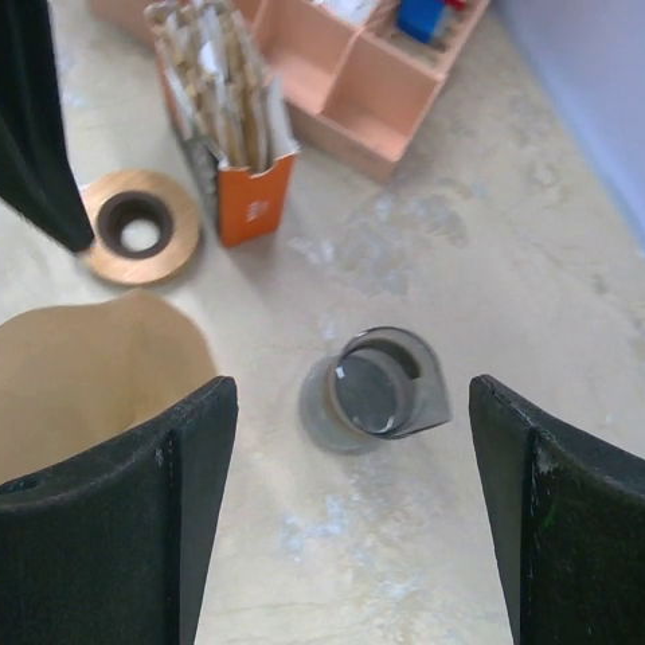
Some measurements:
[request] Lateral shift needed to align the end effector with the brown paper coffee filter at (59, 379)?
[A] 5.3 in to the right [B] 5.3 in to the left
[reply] B
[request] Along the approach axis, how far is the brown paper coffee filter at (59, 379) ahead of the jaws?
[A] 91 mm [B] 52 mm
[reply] B
